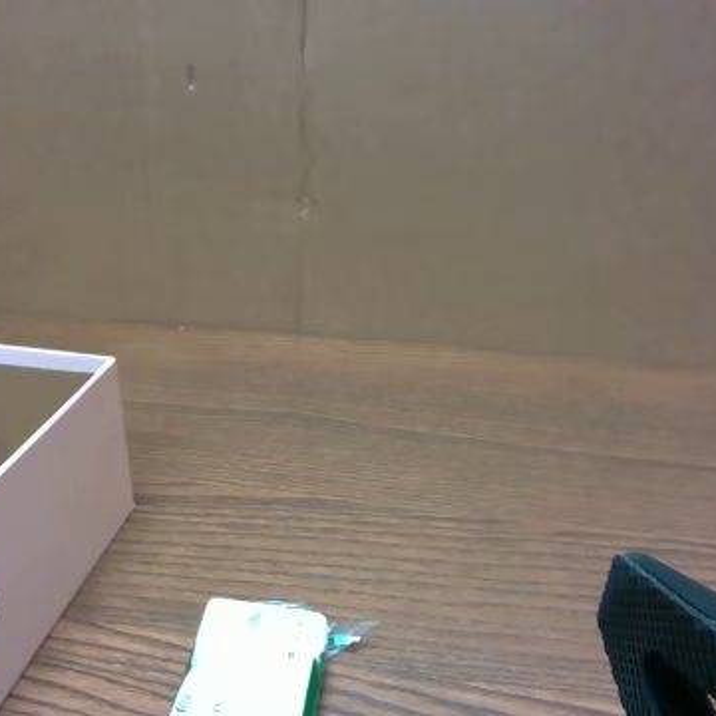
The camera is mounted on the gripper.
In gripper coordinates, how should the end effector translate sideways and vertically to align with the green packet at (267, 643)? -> left by 0.4 in / down by 6.3 in
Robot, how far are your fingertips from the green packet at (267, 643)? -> 8.2 in
